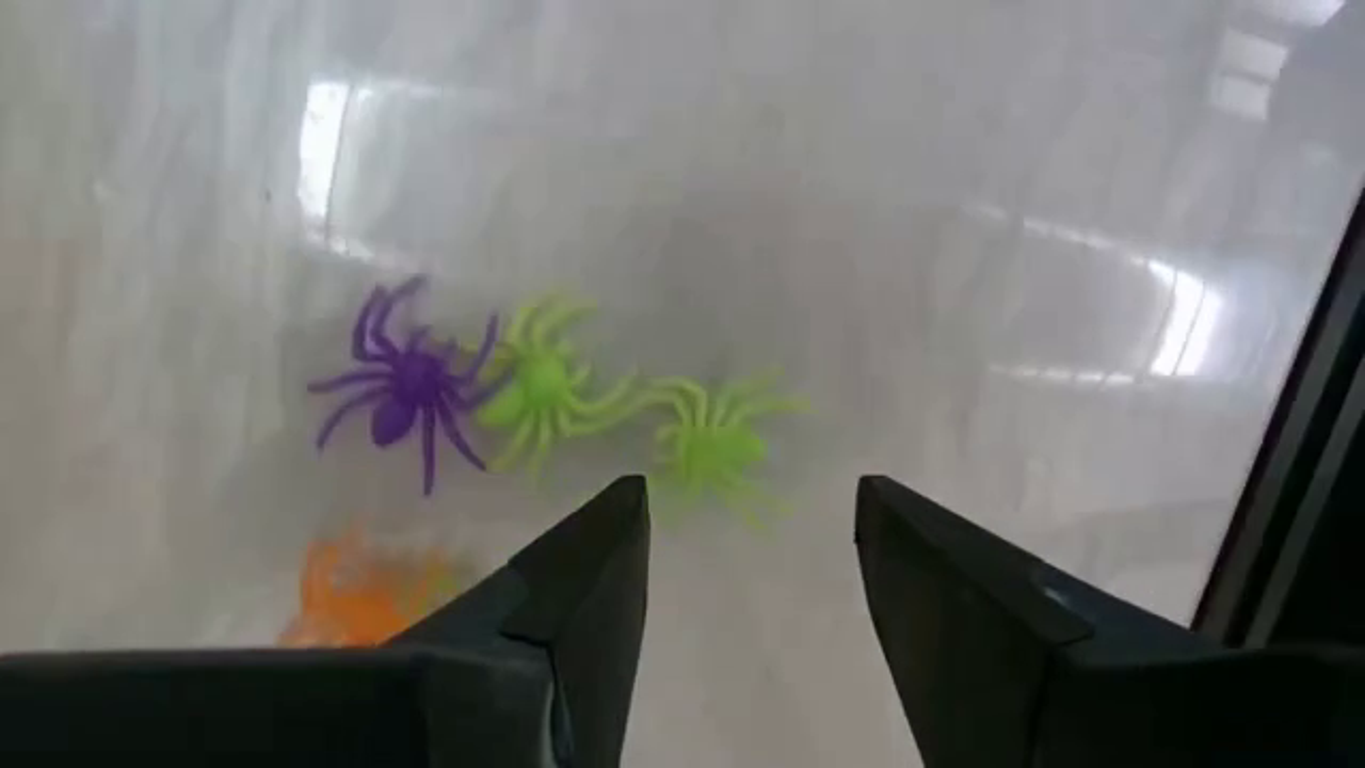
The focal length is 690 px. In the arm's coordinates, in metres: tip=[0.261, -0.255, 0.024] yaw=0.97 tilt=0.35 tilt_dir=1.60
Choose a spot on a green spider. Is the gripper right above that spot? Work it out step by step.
Green spider: pixel (713, 446)
Spot straight below the gripper: (728, 490)
Gap right in the picture ≈ -0.003 m
Gap up in the picture ≈ 0.008 m
Picture right, in the arm's axes = (cos(yaw), sin(yaw)) = (cos(0.97), sin(0.97)) = (0.565, 0.825)
Picture up, in the arm's axes = (-sin(yaw), cos(yaw)) = (-0.825, 0.565)
Move = gap right * picture right + gap up * picture up = -0.003 * (0.565, 0.825) + 0.008 * (-0.825, 0.565) = (-0.008, 0.002) m
Goal = tip + move = (0.261, -0.255) + (-0.008, 0.002) = (0.253, -0.253) m
Distance to move = sqrt((-0.008)^2 + 0.002^2) = 0.008 m
Lined up (within 0.02 m)? 0.008 < 0.02, so yes
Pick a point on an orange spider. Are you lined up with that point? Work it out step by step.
Orange spider: pixel (372, 589)
Spot straight below the gripper: (728, 490)
Gap right in the picture ≈ -0.058 m
Gap up in the picture ≈ -0.012 m
Picture right, in the arm's axes = (cos(yaw), sin(yaw)) = (cos(0.97), sin(0.97)) = (0.565, 0.825)
Picture up, in the arm's axes = (-sin(yaw), cos(yaw)) = (-0.825, 0.565)
Move = gap right * picture right + gap up * picture up = -0.058 * (0.565, 0.825) + (-0.012) * (-0.825, 0.565) = (-0.023, -0.055) m
Goal = tip + move = (0.261, -0.255) + (-0.023, -0.055) = (0.238, -0.310) m
Distance to move = sqrt((-0.023)^2 + (-0.055)^2) = 0.060 m
Lined up (within 0.02 m)? 0.060 >= 0.02, so no
